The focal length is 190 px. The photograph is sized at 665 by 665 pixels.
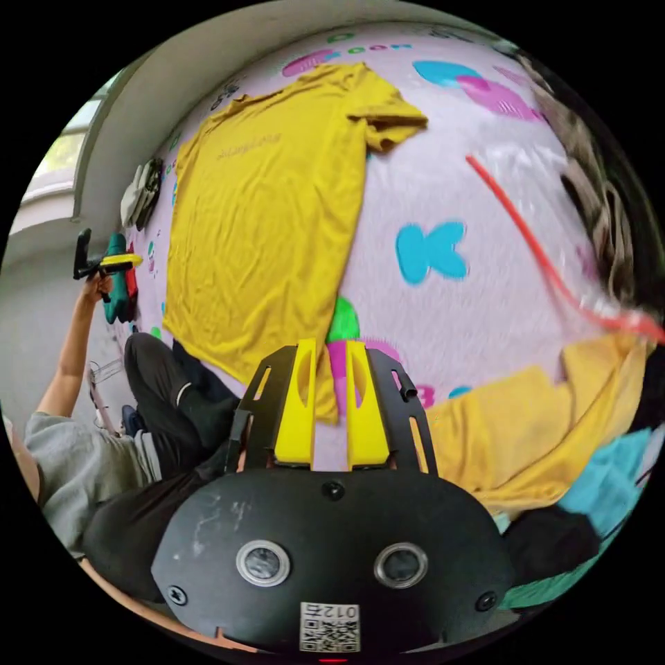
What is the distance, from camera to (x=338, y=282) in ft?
0.987

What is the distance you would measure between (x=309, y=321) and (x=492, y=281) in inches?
11.61

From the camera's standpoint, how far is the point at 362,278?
0.286 metres

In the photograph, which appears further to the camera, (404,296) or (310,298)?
(310,298)

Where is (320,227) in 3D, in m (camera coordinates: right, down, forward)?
(-0.016, -0.182, 0.291)

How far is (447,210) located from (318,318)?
0.263 meters

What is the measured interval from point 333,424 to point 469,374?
266mm

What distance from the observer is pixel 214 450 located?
0.469m

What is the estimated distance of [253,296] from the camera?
37.5cm

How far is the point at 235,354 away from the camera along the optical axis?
1.424ft

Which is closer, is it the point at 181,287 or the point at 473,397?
the point at 473,397

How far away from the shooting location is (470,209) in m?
0.199

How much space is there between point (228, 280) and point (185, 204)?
36.5 centimetres

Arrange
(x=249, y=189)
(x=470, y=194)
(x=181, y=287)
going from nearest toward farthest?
(x=470, y=194)
(x=249, y=189)
(x=181, y=287)

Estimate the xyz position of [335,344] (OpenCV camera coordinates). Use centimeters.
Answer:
(0.9, 1.1, 33.0)

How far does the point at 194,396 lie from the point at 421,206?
2.392 feet

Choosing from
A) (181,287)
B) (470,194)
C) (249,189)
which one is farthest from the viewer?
(181,287)

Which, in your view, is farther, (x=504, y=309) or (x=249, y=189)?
(x=249, y=189)

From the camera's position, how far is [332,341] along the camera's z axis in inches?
13.02

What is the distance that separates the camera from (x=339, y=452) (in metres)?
0.387

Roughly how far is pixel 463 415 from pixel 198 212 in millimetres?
750

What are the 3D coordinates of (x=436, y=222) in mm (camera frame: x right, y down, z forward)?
(151, -165, 225)

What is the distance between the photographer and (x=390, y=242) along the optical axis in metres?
0.257
